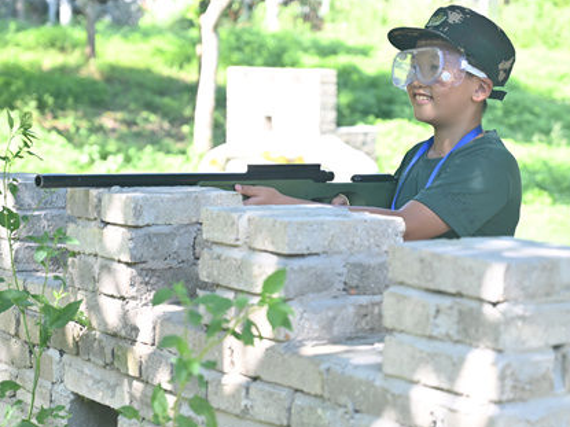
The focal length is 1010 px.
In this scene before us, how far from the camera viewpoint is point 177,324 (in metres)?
3.21

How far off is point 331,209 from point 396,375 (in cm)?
73

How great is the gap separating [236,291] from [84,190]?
88cm

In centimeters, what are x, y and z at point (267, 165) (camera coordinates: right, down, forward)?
(-6, -17, 355)

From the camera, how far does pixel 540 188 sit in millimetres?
14670

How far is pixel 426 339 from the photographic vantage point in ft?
8.08

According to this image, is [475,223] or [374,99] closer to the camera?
[475,223]

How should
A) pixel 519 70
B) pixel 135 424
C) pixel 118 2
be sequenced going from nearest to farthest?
pixel 135 424
pixel 519 70
pixel 118 2

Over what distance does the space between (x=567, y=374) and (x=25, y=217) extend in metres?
2.43

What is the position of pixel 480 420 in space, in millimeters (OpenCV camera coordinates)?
(446, 475, 2291)

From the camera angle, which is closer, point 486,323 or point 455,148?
point 486,323

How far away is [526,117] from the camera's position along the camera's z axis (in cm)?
1979

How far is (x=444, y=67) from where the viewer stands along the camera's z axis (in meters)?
3.51

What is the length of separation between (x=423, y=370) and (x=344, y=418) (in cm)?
31

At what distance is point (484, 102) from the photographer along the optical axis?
364 centimetres

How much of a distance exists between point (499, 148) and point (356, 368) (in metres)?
1.12

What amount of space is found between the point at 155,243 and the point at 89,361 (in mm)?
578

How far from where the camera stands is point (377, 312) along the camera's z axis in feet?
10.1

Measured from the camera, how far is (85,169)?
12.9 m

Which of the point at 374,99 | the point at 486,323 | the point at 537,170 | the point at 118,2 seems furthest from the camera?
the point at 118,2

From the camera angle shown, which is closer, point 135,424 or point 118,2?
point 135,424

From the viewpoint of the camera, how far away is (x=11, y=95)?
619 inches

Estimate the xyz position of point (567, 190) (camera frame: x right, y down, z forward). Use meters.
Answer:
(4.18, -0.34, 14.86)
